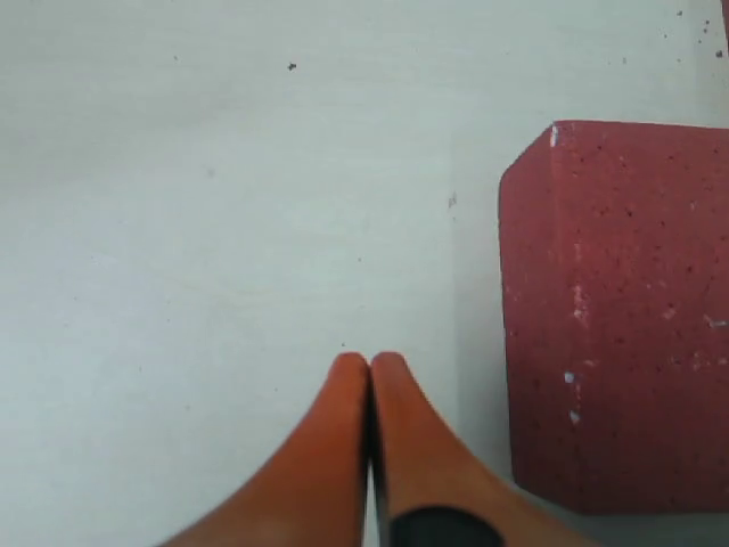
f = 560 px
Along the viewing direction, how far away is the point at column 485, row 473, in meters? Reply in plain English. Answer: From where the picture was taken, the point at column 485, row 473 is about 0.073 m away.
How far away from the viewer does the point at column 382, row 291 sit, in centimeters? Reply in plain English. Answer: The point at column 382, row 291 has a depth from the camera of 20.9 cm.
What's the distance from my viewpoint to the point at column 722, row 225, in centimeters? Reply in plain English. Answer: The point at column 722, row 225 is at a depth of 17.8 cm.
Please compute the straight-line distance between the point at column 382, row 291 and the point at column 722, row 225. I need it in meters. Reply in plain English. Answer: The vector from the point at column 382, row 291 to the point at column 722, row 225 has a length of 0.113 m.
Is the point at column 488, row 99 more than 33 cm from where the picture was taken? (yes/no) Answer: no
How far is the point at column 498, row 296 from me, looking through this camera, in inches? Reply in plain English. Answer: The point at column 498, row 296 is at a depth of 8.4 in.
